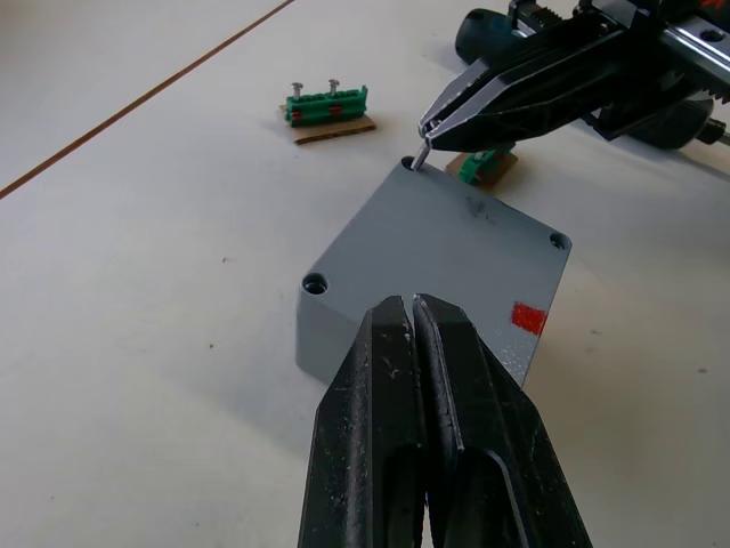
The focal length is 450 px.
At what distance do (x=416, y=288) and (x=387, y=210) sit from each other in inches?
1.26

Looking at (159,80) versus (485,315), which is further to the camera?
(159,80)

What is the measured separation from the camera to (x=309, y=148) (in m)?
0.249

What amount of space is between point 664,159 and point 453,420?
1.065ft

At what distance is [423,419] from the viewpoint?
0.062 meters

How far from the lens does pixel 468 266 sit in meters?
0.149

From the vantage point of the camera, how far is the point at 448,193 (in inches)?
6.55

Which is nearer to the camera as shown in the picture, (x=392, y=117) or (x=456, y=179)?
(x=456, y=179)

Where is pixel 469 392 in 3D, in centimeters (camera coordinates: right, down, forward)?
(1.5, 1.7, 6.4)

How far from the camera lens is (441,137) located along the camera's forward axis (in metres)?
0.158

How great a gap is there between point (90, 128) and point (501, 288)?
219mm

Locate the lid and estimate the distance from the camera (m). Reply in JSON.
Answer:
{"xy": [457, 258], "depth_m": 0.150}

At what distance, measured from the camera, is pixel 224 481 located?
5.91 inches

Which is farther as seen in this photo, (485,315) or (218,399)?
(218,399)

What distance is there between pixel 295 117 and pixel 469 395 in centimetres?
21.5

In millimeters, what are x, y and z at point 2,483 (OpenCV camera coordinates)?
(-115, 67, 140)

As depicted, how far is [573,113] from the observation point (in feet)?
0.508

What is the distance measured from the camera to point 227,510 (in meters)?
0.145
